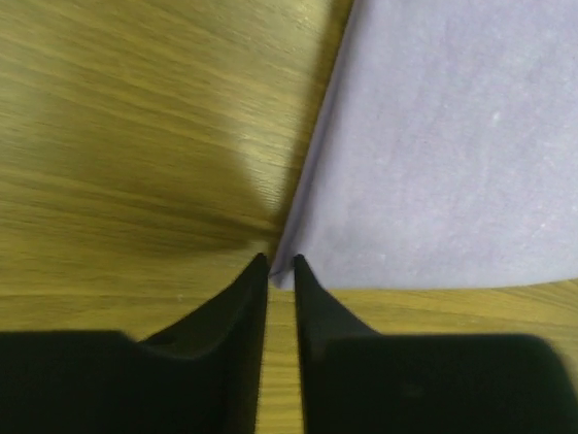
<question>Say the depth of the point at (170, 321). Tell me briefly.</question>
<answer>Close to 6.4 inches.</answer>
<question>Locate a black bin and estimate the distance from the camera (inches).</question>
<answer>This photo doesn't show any black bin.</answer>
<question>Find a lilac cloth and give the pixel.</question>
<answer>(468, 136)</answer>
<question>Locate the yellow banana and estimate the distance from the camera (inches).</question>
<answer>I can't tell, because I don't see any yellow banana.</answer>
